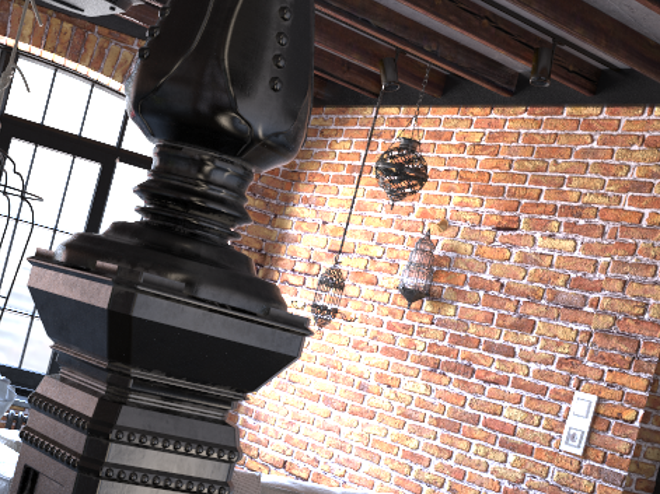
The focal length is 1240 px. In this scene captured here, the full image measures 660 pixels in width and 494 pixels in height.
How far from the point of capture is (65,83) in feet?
145

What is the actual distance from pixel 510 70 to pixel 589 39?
3.90ft

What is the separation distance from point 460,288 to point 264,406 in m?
1.59

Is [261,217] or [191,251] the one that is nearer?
[191,251]

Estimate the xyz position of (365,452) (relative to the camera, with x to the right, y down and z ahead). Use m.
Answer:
(0.18, 1.04, 6.20)

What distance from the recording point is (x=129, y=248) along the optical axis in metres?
1.05

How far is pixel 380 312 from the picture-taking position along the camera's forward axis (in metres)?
6.39

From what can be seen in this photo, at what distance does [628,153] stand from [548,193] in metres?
0.45

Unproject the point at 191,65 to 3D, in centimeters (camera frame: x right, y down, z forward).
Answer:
(-12, -15, 107)

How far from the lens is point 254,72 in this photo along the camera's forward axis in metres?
1.08

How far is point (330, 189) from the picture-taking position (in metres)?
7.02

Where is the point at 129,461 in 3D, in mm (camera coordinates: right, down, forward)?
(-170, 182, 1041)

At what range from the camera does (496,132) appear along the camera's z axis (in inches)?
239

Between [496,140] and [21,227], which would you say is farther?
[21,227]

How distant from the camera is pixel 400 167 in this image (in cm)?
588

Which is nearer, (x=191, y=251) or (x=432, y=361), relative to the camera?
(x=191, y=251)

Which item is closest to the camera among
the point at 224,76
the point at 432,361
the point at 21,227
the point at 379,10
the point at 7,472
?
the point at 224,76

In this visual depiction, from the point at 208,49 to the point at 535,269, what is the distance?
466cm

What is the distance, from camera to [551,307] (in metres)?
5.48

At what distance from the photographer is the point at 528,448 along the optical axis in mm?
5360

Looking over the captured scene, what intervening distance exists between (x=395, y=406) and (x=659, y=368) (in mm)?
1550

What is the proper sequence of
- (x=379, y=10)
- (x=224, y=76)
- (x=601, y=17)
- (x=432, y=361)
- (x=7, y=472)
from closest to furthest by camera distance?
1. (x=224, y=76)
2. (x=7, y=472)
3. (x=601, y=17)
4. (x=379, y=10)
5. (x=432, y=361)

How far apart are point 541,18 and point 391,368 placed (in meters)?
2.17
